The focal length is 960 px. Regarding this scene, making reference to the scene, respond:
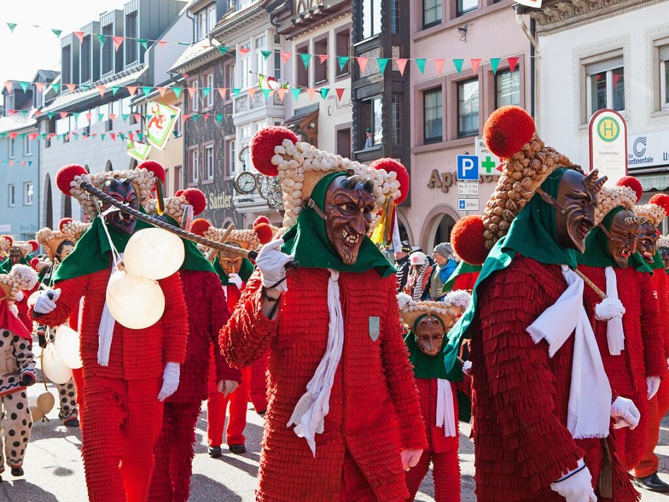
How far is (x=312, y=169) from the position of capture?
428cm

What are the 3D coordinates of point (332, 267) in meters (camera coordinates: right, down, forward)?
(-0.01, 0.07, 4.11)

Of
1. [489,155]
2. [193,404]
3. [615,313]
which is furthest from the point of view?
[489,155]

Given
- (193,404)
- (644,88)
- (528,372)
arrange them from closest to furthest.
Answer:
(528,372) < (193,404) < (644,88)

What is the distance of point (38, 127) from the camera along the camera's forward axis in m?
57.1

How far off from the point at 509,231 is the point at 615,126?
383 inches

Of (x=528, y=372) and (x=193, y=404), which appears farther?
(x=193, y=404)

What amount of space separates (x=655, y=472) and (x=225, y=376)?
3.40 m

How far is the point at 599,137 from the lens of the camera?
12930mm

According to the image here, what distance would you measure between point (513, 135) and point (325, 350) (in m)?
1.22

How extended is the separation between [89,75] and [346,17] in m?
27.4

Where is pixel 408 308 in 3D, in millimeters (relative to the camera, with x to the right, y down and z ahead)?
(498, 388, 6438)

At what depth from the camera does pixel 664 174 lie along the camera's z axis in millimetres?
18328

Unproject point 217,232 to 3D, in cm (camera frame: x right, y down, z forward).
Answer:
(-132, -21, 1074)

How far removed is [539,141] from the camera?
4.19m

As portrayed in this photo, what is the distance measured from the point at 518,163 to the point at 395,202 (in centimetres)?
76

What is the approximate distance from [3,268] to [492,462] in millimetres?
12639

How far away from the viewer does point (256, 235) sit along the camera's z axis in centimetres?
1076

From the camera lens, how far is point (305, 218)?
13.9 feet

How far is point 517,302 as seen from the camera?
12.7 ft

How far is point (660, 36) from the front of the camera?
18453 mm

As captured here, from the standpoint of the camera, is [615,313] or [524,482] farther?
[615,313]
